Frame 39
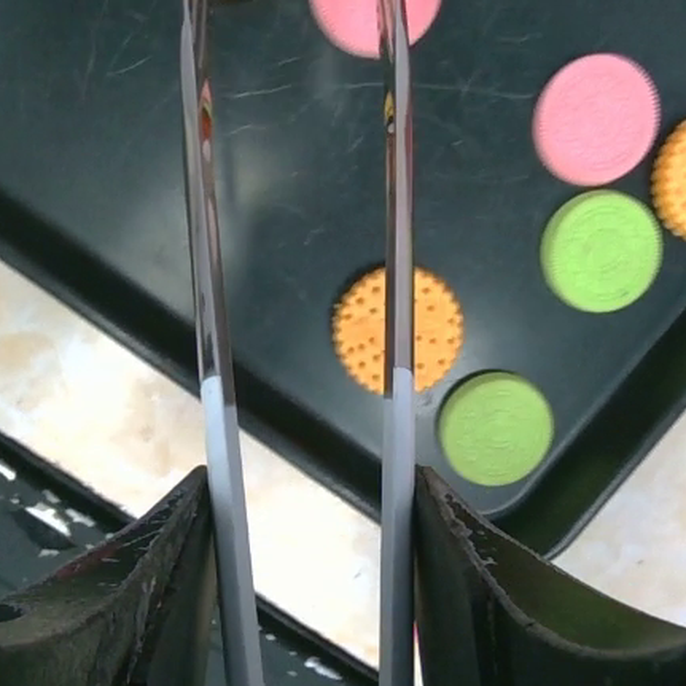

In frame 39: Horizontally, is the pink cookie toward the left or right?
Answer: right
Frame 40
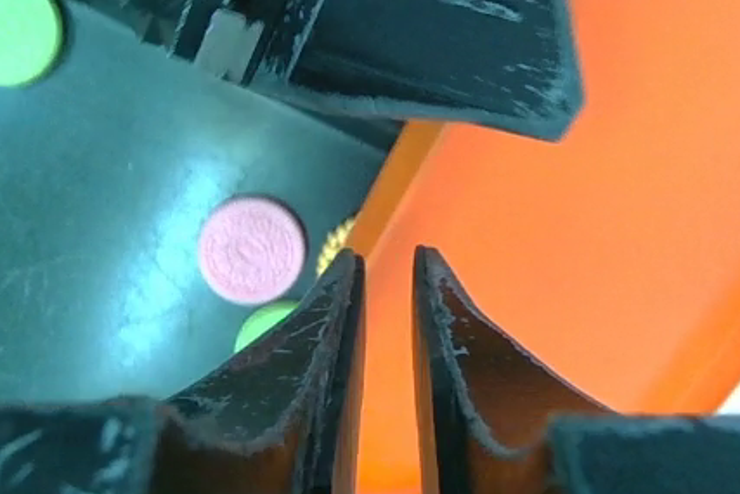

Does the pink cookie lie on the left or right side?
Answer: left
